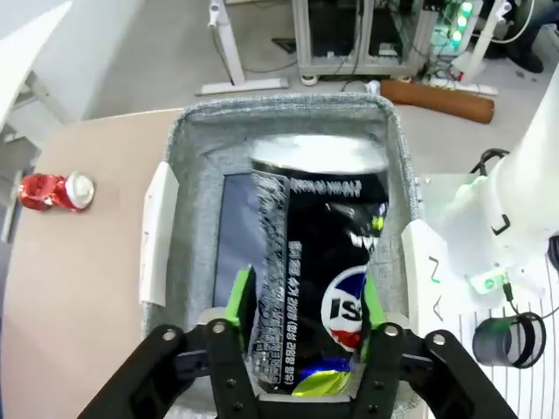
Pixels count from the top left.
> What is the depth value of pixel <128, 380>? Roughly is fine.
81 millimetres
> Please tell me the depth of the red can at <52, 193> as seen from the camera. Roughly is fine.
367 millimetres
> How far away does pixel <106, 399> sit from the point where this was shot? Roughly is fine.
73 millimetres
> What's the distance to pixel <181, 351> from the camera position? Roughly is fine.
102 millimetres
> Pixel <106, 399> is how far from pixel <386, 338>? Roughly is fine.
95 millimetres
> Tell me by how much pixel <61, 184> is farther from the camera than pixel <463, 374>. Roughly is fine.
283 millimetres
